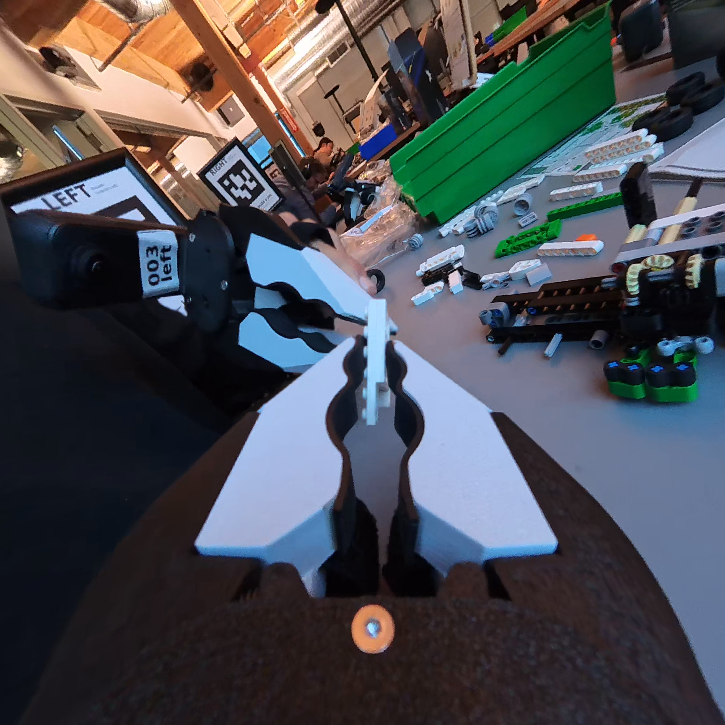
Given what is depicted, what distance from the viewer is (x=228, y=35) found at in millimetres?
5325

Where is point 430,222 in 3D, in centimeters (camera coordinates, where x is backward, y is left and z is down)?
(-59.1, -11.2, -22.4)

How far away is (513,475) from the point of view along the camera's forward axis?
2.93 inches

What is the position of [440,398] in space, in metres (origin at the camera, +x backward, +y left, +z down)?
(-0.099, -0.022, 0.010)

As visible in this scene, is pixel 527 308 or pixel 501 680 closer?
pixel 501 680

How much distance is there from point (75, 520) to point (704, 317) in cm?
33.2

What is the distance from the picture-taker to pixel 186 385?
0.36m

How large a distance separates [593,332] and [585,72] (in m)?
0.45

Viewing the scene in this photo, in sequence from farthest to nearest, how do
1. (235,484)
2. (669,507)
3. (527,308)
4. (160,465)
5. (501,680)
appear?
(160,465), (527,308), (669,507), (235,484), (501,680)

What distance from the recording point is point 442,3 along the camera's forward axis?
3.676ft

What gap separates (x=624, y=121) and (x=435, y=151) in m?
0.22

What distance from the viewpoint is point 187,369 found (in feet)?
1.26

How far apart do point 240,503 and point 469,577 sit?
45 millimetres

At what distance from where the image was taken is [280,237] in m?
0.20

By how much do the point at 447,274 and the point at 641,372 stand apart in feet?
0.83

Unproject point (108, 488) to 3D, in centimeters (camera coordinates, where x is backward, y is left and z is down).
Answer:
(-24.0, 16.5, 8.3)

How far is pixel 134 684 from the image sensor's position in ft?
0.14

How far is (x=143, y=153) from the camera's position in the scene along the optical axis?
4740 mm

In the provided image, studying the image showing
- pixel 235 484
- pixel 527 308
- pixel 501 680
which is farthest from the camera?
pixel 527 308

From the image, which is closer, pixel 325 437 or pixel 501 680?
pixel 501 680

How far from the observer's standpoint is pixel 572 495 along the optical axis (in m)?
0.07

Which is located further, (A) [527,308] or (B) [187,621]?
(A) [527,308]

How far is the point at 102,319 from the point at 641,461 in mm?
395
